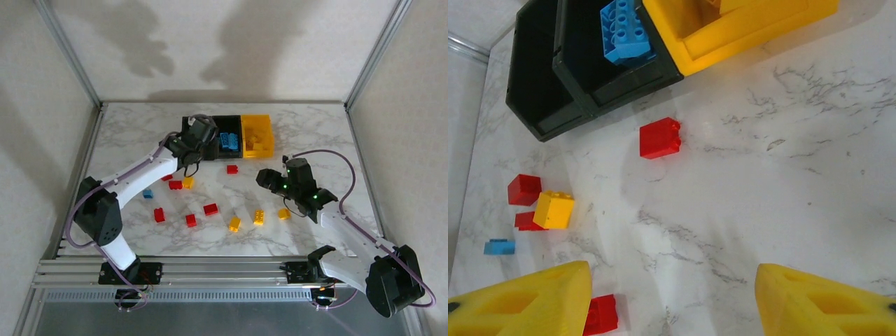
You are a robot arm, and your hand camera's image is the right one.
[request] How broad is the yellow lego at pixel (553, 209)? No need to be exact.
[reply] 43 mm.
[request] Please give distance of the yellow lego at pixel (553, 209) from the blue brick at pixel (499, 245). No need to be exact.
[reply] 157 mm.
